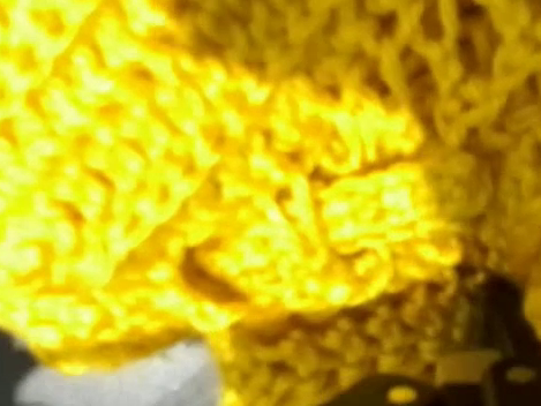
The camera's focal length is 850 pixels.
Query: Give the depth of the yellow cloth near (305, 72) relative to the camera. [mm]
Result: It's about 142 mm away.
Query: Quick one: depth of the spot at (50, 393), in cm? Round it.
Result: I'd estimate 18 cm.
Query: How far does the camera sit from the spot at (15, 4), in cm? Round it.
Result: 14 cm.
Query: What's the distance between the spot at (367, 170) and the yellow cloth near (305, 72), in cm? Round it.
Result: Straight line: 2 cm.
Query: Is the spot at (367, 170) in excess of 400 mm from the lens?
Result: no
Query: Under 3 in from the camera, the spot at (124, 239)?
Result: no
